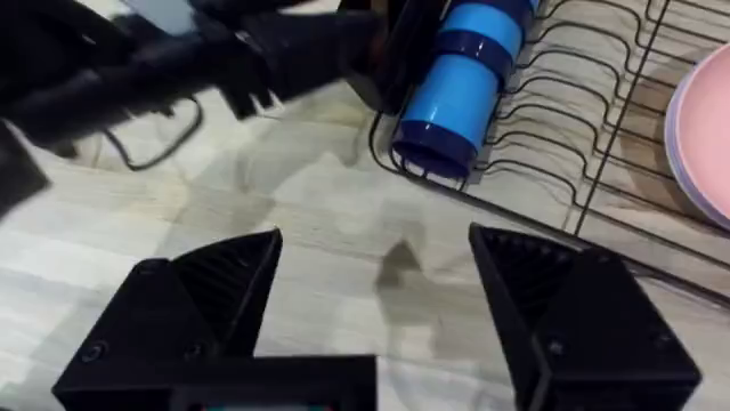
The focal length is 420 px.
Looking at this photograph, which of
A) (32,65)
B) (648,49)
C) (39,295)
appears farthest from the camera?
(39,295)

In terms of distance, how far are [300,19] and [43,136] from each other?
0.15 metres

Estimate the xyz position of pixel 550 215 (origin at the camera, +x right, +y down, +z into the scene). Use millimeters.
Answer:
(172, 15, 399)

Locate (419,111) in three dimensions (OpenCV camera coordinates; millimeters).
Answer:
(41, -73, 346)

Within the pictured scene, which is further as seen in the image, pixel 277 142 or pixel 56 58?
pixel 277 142

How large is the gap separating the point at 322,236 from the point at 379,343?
12.2 cm

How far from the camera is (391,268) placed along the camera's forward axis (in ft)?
1.38

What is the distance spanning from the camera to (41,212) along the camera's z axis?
0.51 m

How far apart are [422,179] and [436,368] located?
18.4cm

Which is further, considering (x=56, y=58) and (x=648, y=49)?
(x=648, y=49)

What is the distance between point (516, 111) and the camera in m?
0.42

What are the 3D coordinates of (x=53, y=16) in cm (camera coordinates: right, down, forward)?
(-14.9, -8.6, 19.5)

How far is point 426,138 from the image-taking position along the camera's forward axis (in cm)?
33.6

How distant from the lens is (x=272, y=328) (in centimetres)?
43.6

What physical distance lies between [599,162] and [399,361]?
270mm

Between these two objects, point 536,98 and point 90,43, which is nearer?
point 90,43

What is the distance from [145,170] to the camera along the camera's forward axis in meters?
0.49

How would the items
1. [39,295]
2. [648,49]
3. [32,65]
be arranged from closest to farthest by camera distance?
1. [32,65]
2. [648,49]
3. [39,295]

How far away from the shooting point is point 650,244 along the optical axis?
37.8 cm

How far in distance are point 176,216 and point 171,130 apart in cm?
10.3

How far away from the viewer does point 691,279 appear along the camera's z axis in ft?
1.21

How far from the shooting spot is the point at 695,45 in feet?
1.28

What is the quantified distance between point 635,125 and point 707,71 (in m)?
0.07
